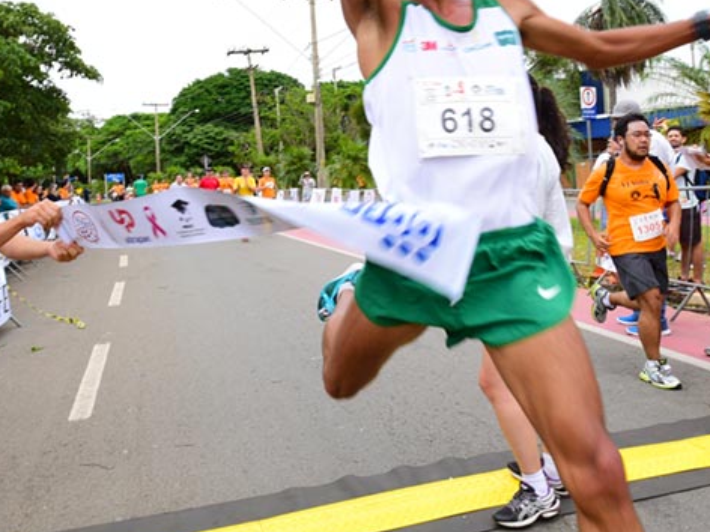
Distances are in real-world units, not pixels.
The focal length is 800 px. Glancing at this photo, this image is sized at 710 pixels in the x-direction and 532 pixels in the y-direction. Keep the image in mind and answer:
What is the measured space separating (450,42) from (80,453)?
3.91 m

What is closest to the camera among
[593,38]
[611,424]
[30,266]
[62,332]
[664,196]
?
[593,38]

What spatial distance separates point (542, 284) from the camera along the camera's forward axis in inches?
85.1

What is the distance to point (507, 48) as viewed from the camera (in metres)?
2.32

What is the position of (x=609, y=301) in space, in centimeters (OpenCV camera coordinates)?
(213, 28, 670)

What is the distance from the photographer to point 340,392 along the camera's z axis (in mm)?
2760

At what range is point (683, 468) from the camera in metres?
4.13

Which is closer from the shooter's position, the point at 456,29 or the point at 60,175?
the point at 456,29

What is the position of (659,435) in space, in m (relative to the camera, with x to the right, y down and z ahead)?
(1.74, 0.96, 4.64)

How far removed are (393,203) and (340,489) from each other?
237cm

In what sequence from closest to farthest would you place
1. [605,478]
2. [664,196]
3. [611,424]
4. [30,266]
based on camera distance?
1. [605,478]
2. [611,424]
3. [664,196]
4. [30,266]

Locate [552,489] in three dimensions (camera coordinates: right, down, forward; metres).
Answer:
(0.93, 1.04, 3.85)

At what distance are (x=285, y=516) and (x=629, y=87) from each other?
33.6 metres

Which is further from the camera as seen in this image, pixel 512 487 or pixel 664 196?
pixel 664 196

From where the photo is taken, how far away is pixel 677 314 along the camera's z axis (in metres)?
7.98

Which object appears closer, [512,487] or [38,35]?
[512,487]

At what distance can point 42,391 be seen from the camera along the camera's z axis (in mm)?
6677

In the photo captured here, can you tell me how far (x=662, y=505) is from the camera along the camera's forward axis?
3752 millimetres

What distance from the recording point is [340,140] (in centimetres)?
3582

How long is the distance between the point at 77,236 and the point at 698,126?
32.1 m

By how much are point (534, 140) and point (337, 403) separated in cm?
372

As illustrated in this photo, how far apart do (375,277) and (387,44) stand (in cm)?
68

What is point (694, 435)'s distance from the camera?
15.1ft
